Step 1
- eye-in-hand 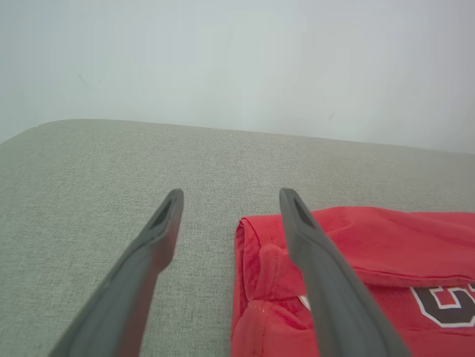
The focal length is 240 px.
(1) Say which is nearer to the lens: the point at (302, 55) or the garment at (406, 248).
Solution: Looks like the garment at (406, 248).
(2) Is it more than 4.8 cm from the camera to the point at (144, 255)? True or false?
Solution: True.
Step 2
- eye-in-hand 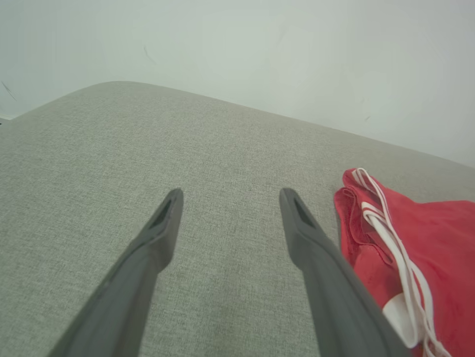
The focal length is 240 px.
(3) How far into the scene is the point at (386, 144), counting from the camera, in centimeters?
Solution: I'd say 45 cm.
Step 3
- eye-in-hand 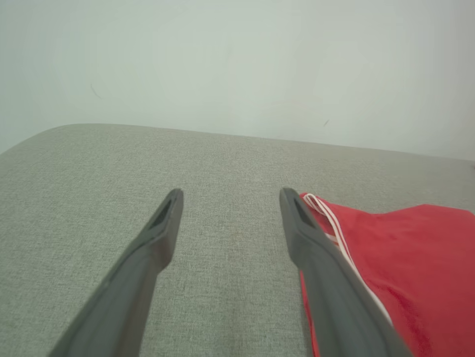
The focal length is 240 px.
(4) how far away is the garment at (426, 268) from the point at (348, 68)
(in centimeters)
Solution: Roughly 53 cm in a straight line.
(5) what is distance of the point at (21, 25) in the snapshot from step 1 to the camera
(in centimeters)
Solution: Around 46 cm.
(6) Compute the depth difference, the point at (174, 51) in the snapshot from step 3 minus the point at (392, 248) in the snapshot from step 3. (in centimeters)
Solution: Around 34 cm, I think.
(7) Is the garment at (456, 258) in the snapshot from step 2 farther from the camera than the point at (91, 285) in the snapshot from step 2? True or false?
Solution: True.
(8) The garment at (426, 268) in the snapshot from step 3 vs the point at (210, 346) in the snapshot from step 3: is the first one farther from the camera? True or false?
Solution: True.
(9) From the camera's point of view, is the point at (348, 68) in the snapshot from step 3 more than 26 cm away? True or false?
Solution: True.
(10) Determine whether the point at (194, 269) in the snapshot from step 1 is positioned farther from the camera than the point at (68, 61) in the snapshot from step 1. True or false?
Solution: False.
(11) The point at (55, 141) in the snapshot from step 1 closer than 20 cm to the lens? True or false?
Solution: False.
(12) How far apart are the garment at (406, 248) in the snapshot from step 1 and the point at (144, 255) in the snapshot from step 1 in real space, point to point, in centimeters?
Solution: That's roughly 24 cm.
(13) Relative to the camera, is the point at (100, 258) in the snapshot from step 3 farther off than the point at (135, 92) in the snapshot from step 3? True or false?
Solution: False.
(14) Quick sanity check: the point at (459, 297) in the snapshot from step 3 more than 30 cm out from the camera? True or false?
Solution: False.
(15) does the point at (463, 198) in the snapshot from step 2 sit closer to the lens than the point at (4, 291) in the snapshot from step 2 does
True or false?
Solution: False.
